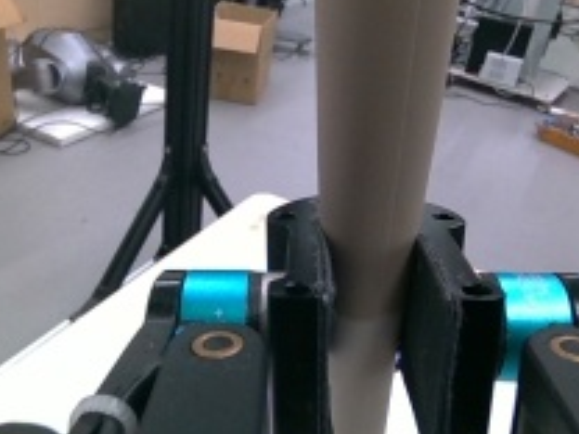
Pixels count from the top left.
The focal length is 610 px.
Query: Depth of the spot at (510, 84) from the viewer?
Result: approx. 338 centimetres
Query: Do you think the spot at (505, 190) or the spot at (410, 212) is closer to the camera?
Result: the spot at (410, 212)
Query: The spot at (76, 6) closer than 200 centimetres to the lens? Return a boolean.
Result: false
